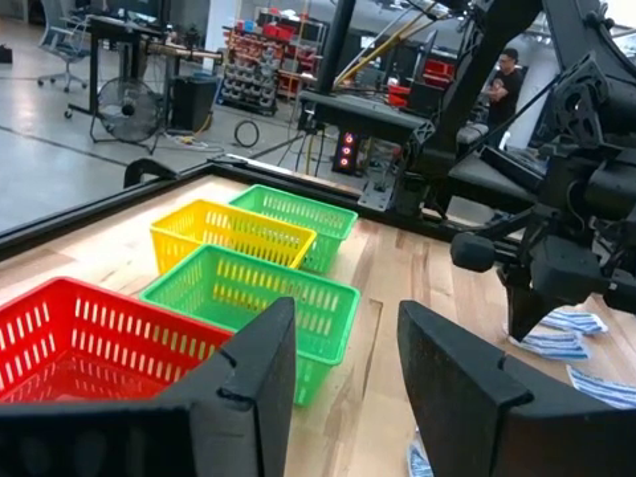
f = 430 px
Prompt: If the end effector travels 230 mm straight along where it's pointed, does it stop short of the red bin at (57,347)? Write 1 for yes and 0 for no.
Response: 0

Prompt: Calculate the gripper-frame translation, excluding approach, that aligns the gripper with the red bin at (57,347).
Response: Left: 199 mm, down: 125 mm.

